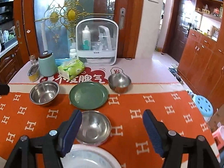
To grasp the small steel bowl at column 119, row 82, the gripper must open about 0.115 m.
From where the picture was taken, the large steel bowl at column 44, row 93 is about 0.465 m away.
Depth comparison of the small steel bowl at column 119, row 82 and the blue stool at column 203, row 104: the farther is the blue stool.
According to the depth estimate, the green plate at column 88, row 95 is 0.493 m from the camera.
